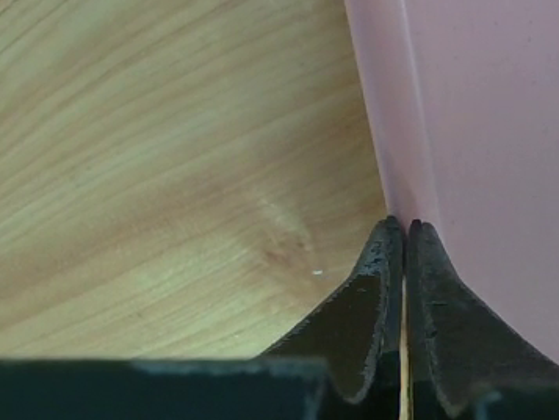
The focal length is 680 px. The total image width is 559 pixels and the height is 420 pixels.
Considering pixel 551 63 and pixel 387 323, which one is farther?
pixel 551 63

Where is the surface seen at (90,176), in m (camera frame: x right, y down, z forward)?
(-0.044, -0.008, 0.173)

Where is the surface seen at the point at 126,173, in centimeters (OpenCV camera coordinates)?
(-3.5, -0.9, 17.0)

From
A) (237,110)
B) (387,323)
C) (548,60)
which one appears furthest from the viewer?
(237,110)

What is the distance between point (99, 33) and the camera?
0.153m

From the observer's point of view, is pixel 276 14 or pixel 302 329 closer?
pixel 302 329

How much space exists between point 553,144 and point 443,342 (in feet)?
0.248

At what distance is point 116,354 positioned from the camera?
201mm

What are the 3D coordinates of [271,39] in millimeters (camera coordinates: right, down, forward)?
(-1, -36, 145)

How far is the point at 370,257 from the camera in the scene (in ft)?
0.391

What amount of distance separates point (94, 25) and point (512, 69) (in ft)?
0.295

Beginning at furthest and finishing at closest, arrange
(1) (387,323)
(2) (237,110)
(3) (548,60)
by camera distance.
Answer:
1. (2) (237,110)
2. (3) (548,60)
3. (1) (387,323)

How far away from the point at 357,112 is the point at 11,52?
0.254 ft

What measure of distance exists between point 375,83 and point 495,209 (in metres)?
0.040

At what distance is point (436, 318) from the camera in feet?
0.299

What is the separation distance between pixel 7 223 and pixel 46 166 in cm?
2.1

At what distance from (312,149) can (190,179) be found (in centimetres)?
3.1

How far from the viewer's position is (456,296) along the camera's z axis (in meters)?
0.099

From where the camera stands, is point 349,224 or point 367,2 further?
point 349,224

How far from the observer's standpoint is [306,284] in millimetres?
175

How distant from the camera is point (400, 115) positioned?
0.475ft

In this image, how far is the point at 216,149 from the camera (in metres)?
0.161

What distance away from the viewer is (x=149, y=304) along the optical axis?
0.189 meters
